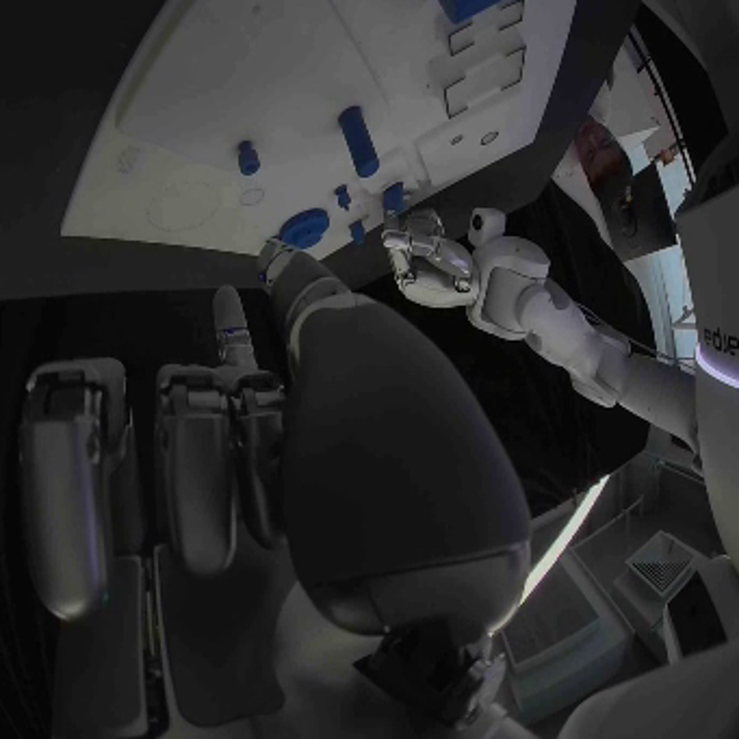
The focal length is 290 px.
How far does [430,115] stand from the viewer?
8.60 inches

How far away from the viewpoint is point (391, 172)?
27.9cm

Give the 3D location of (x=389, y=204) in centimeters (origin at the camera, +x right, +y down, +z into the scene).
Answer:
(2.7, -15.2, 31.9)

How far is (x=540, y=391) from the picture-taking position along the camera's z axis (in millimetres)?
1248

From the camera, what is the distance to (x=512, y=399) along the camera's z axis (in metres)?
1.249

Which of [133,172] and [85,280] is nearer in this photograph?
[133,172]

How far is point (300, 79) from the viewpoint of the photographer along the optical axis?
121mm

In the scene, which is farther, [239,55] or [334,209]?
[334,209]

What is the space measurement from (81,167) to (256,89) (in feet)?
0.398

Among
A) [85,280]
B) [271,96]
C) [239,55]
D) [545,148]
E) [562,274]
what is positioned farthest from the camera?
[562,274]

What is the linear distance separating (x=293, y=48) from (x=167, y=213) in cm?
15.6

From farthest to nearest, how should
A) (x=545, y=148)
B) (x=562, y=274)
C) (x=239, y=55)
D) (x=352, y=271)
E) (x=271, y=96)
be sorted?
(x=562, y=274) → (x=352, y=271) → (x=545, y=148) → (x=271, y=96) → (x=239, y=55)

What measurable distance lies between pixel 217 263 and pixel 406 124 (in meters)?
0.256

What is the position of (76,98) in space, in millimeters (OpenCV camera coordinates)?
(-138, -108, 66)

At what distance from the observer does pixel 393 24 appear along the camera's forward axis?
120 mm

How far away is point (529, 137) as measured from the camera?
0.314 meters

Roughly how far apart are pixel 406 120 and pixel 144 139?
7.99 inches

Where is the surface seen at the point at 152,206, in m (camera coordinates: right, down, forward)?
(-0.163, -0.100, 0.165)

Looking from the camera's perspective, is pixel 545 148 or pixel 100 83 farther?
pixel 545 148

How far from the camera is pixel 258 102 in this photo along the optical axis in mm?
122

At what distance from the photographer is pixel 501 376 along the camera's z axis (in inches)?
49.78

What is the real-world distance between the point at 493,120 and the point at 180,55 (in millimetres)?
282

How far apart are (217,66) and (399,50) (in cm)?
11.5
